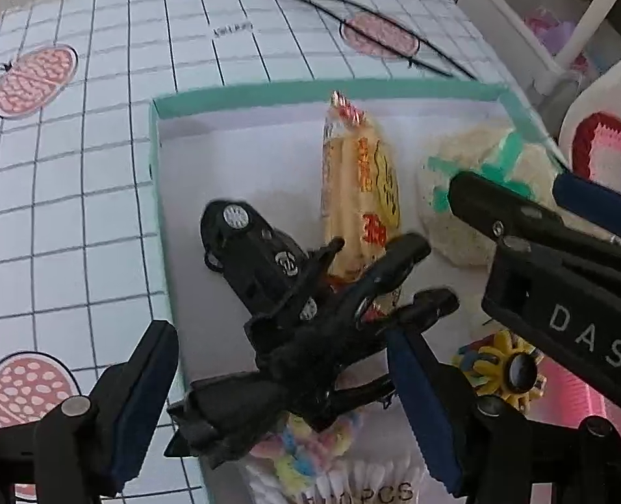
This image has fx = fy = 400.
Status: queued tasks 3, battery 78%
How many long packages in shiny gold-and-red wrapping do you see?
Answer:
I see one.
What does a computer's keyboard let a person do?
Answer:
It lets a person type text and enter commands into the computer.
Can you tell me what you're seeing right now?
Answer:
I see a white tray with a teal rim on a grid-patterned cloth, holding black objects, a shiny wrapped package, cotton swabs and other small colorful items.
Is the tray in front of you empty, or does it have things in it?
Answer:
It has things in it.
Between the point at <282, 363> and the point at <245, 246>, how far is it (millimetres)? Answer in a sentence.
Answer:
Measured point to point, the point at <245, 246> and the point at <282, 363> are 55 mm apart.
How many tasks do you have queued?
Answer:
3 tasks
